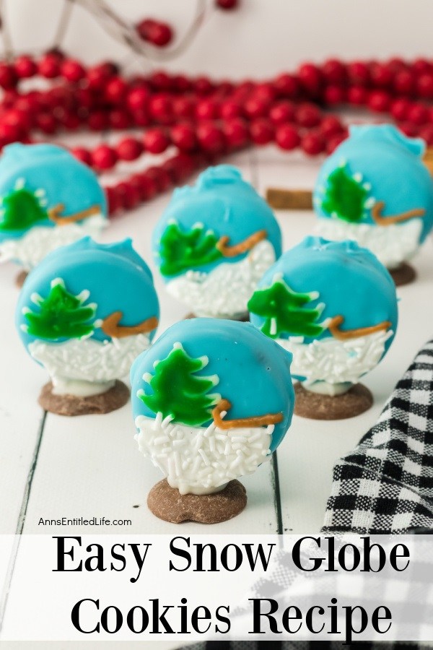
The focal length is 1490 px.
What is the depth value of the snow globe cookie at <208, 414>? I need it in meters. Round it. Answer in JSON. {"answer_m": 0.51}
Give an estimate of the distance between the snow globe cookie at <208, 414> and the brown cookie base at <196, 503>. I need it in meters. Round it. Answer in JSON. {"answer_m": 0.04}
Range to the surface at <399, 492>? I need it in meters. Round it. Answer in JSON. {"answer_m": 0.52}
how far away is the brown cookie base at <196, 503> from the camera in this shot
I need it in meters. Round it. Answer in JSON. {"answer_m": 0.53}
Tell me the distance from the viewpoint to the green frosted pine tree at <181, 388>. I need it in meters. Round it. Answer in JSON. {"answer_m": 0.51}
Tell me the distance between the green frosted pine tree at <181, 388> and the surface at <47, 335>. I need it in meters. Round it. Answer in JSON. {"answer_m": 0.10}
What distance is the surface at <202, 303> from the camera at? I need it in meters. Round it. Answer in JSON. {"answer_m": 0.67}
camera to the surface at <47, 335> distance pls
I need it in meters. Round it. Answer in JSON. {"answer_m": 0.58}
